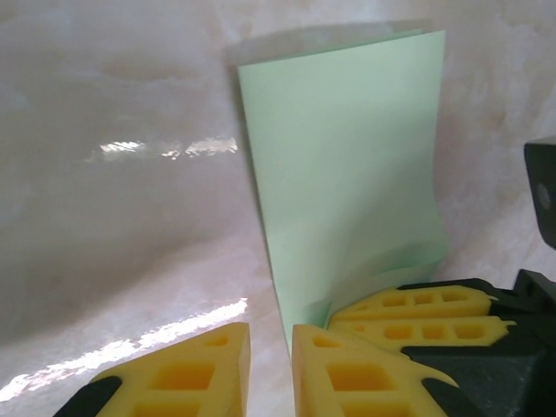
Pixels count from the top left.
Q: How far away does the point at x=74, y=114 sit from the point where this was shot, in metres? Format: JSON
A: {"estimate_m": 0.088}
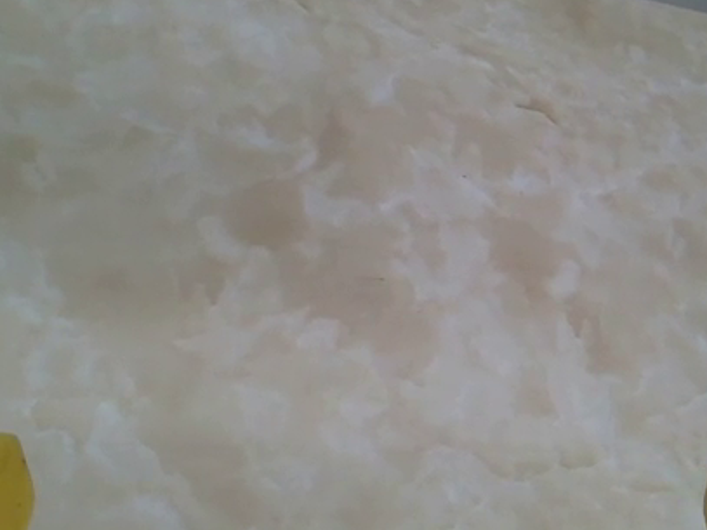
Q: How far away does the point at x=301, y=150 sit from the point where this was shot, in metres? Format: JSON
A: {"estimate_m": 0.332}
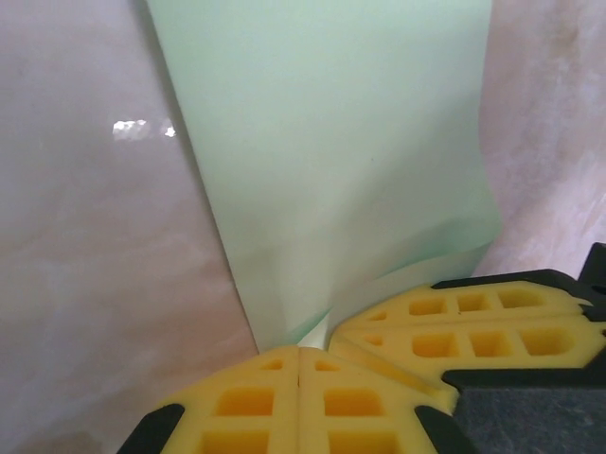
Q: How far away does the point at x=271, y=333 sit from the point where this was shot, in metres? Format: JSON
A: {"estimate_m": 0.097}
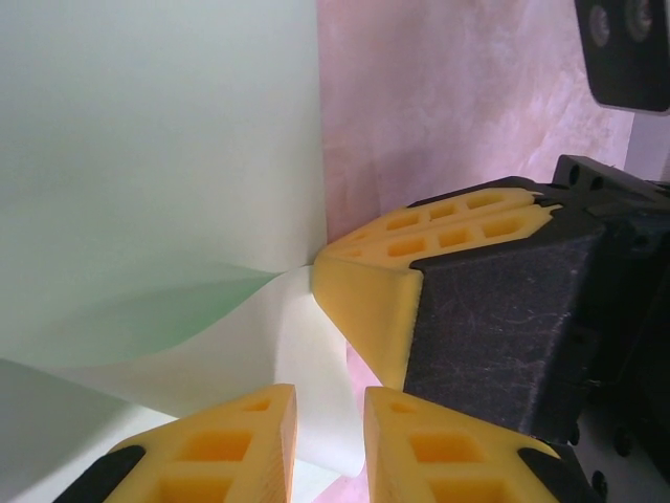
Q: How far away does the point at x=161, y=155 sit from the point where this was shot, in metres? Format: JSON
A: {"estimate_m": 0.086}
